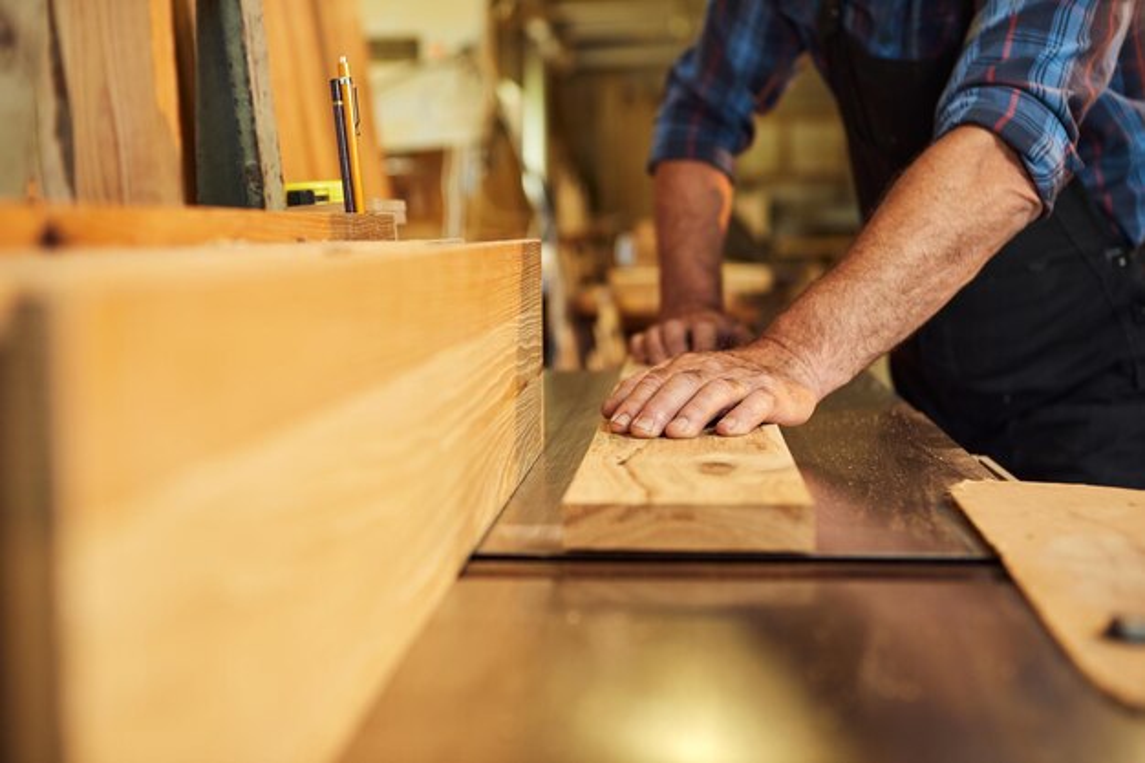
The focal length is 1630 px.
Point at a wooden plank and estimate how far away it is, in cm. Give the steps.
Pixel: (688, 494)
Edge pixels: (566, 494), (809, 496)
Span in the image = √((809 − 566)² + (496 − 494)²) = 243 px
True span ≈ 14.0 cm
Distance from the camera = focal length × true span / span in the image = 1630 × 14.0 / 243 = 93.9 cm
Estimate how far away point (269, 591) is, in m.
0.723
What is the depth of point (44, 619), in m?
0.637
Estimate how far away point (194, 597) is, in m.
0.681
